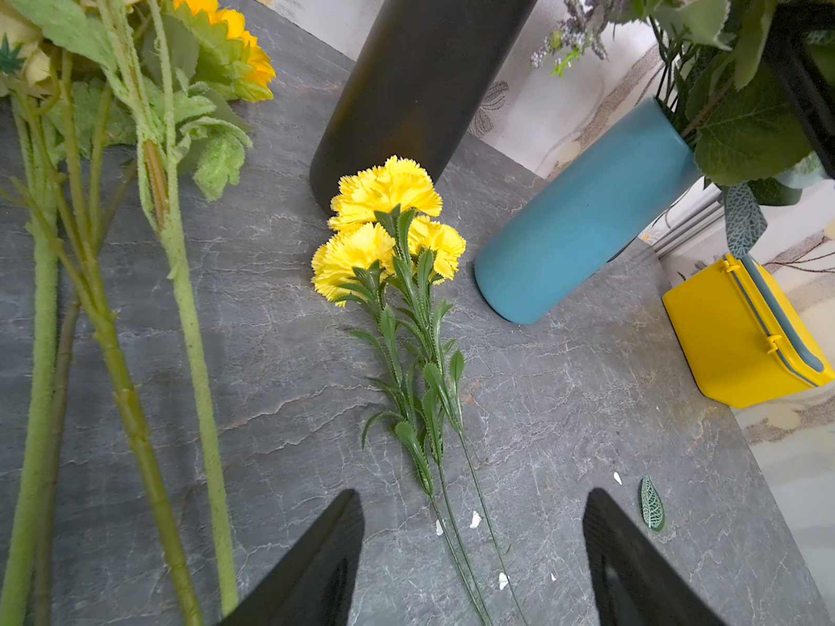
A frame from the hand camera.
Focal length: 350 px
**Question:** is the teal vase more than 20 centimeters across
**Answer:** no

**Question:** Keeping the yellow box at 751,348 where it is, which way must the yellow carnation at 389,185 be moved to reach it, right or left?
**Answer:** right

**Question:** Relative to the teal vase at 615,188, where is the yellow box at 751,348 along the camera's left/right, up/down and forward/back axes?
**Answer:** right by 32.7 centimeters; down by 14.3 centimeters; forward by 27.8 centimeters

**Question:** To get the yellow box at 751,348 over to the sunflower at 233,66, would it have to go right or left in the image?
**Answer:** left

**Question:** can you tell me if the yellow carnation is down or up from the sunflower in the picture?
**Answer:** down

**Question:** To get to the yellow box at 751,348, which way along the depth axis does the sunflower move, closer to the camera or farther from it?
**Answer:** farther

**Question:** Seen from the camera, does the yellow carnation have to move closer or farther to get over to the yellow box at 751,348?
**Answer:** farther

